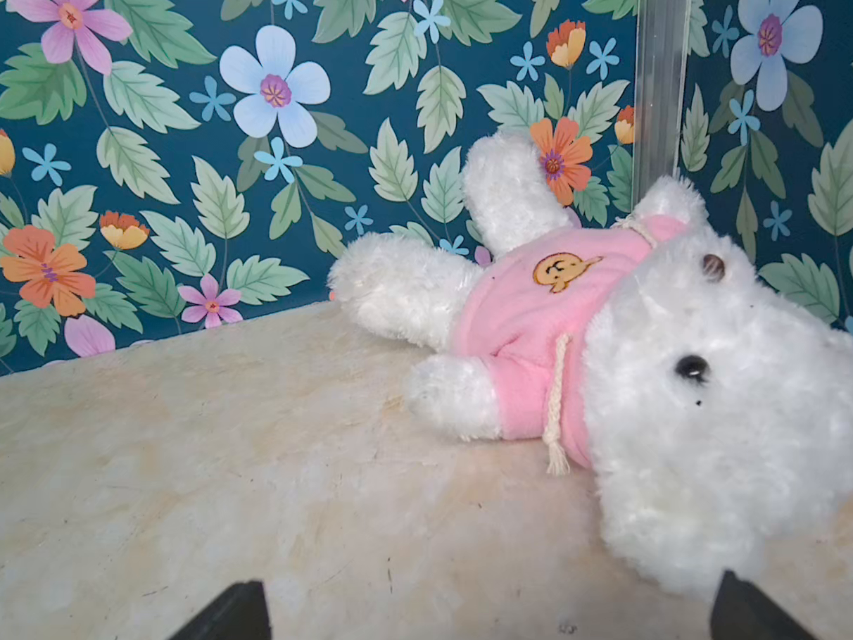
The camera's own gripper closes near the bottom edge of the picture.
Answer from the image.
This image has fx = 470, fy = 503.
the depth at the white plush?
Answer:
0.183m
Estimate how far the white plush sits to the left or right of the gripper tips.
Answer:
0.096m to the right
